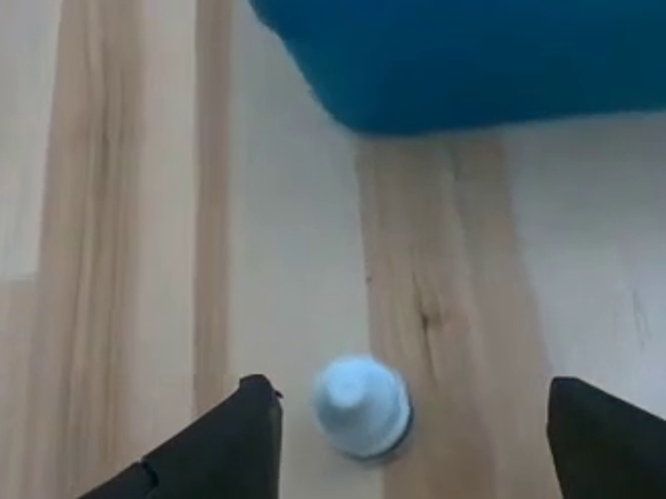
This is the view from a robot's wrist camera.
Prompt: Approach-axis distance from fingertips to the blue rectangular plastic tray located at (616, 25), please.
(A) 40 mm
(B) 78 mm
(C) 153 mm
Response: A

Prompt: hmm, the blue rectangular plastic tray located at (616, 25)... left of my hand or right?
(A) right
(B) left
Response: A

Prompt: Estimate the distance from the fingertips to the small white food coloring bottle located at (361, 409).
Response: 10 mm

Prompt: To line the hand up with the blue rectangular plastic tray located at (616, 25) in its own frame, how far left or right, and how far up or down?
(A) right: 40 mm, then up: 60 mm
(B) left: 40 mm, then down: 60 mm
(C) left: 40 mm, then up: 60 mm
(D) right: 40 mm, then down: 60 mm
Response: A

